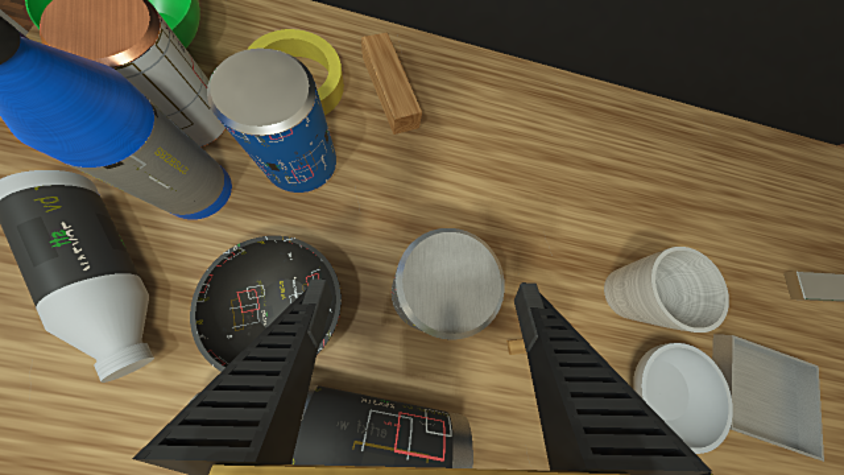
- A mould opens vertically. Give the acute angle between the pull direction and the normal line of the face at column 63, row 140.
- 62 degrees
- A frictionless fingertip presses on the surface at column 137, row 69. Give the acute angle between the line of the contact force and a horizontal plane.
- 0 degrees
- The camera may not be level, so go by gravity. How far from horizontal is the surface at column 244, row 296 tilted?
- 33 degrees
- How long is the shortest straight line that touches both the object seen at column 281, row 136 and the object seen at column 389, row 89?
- 6.9 centimeters
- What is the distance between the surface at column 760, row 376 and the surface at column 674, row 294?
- 14.3 centimeters
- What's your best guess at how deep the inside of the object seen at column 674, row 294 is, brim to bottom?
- 6.5 centimeters
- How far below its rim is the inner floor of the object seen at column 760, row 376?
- 1.7 centimeters
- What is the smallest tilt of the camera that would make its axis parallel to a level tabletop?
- 74 degrees
